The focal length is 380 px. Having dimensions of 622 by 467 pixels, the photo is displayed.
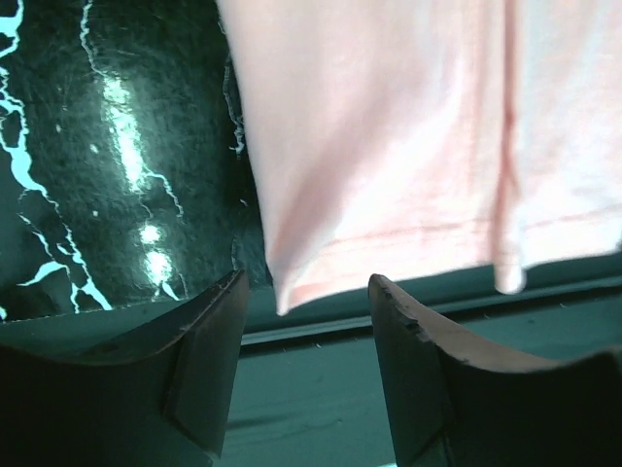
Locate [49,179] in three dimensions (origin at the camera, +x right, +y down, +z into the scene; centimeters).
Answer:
(-11.7, -2.5, 16.6)

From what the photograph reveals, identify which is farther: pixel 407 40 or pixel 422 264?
pixel 422 264

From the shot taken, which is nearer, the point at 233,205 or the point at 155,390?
the point at 155,390

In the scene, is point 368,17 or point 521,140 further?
point 521,140

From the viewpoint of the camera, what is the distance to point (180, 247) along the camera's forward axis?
19.0cm

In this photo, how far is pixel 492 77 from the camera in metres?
0.186

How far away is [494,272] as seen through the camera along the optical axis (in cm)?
23.5

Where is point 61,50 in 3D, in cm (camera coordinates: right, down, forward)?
(-10.0, -7.4, 14.9)

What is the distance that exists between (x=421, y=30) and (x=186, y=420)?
179 mm

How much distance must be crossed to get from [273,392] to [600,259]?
0.234m

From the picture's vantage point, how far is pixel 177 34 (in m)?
0.154

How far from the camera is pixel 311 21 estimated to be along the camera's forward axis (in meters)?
0.162

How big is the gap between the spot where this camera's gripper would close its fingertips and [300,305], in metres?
0.072

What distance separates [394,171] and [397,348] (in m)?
0.111

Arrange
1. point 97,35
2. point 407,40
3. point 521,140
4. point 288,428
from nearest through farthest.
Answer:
point 97,35, point 407,40, point 521,140, point 288,428

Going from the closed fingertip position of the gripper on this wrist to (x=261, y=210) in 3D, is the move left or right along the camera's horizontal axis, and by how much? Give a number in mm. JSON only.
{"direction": "left", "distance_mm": 23}

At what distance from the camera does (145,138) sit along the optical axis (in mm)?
167

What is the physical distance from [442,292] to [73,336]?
211 millimetres

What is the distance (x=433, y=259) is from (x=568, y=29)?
13.3 centimetres

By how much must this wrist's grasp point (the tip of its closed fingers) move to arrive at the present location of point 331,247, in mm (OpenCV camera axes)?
(12, -14, 53)

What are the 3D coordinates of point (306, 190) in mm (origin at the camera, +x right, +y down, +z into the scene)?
(-3, -23, 190)

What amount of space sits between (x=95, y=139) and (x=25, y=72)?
0.034 meters

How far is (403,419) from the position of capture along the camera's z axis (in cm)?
9.9

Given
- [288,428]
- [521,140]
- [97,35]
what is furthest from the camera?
[288,428]

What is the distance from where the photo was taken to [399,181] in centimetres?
19.8

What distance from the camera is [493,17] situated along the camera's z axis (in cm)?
17.6

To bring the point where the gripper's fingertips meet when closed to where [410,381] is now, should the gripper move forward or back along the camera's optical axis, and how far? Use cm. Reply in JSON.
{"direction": "back", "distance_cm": 5.6}
